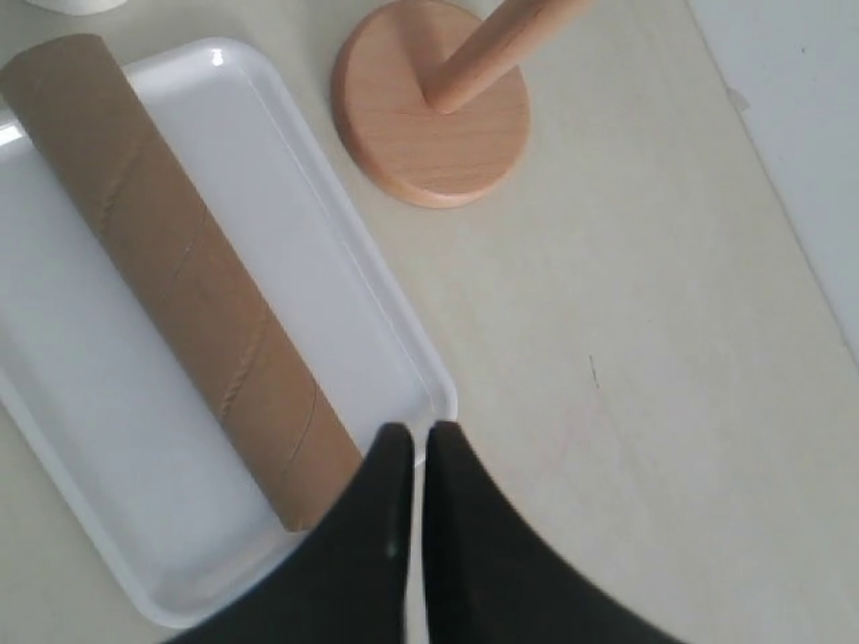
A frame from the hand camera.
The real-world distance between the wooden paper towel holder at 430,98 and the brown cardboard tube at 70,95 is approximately 0.190 m.
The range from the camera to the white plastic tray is 0.325 m.
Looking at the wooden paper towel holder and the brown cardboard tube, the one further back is the wooden paper towel holder.
